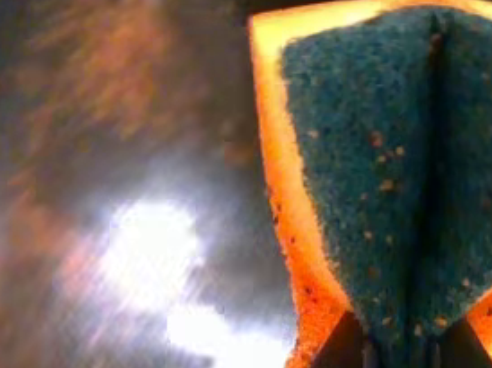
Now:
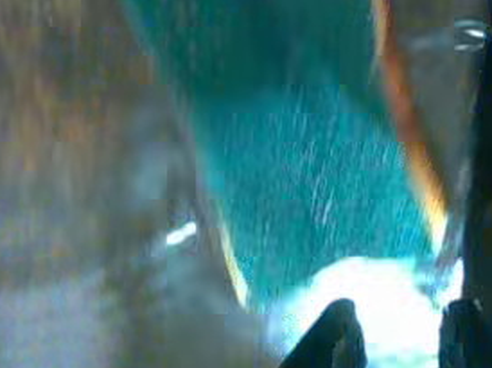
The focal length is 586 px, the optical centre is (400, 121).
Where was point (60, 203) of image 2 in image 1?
[220, 270]
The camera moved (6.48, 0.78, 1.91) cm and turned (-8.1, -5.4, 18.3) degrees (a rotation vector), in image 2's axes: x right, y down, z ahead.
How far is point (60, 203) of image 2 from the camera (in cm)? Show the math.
Match in image 1: (220, 270)
Lens distortion: small
With the camera's turn undone = (220, 270) rotated by (8.1, 5.4, -18.3) degrees = (322, 221)
Disparity in x = 322 − 60 = 262 px
Pixels from centre = 322 − 400 = -78 px
Depth = (focal length × move right − pixels from centre × move ahead) ÷ disparity = (586 × 6.48 − (-78) × 1.91) ÷ 262 = (3797.28 − (-148.98)) ÷ 262 = 3946.26 ÷ 262 = 15.1 cm
